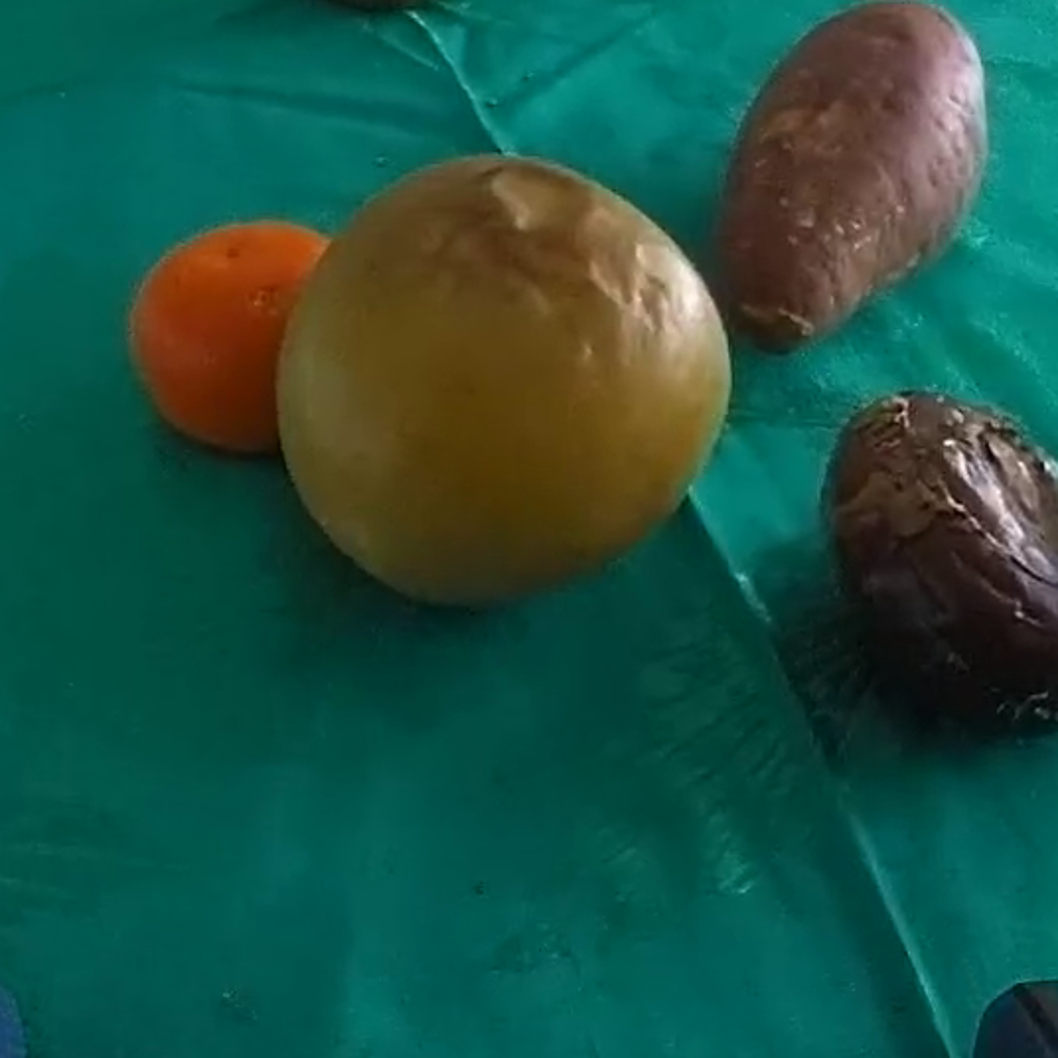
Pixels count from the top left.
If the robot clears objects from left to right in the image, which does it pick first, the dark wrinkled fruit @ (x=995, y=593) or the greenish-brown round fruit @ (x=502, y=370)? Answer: the greenish-brown round fruit
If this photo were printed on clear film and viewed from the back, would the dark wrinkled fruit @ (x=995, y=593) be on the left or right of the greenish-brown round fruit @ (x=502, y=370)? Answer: left
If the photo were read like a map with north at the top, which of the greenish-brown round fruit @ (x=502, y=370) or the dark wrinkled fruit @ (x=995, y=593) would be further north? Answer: the greenish-brown round fruit
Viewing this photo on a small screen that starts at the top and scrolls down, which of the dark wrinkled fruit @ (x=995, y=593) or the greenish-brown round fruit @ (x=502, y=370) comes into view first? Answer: the greenish-brown round fruit
